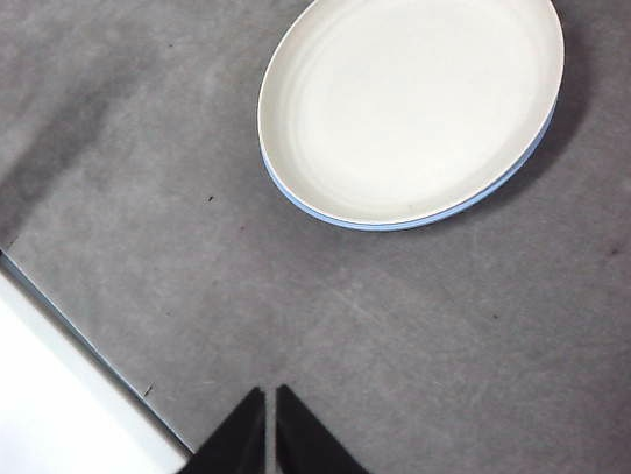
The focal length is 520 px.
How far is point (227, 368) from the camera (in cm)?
36.8
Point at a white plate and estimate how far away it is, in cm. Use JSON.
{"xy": [402, 107], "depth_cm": 37.4}
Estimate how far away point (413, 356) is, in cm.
32.2
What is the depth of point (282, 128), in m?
0.403
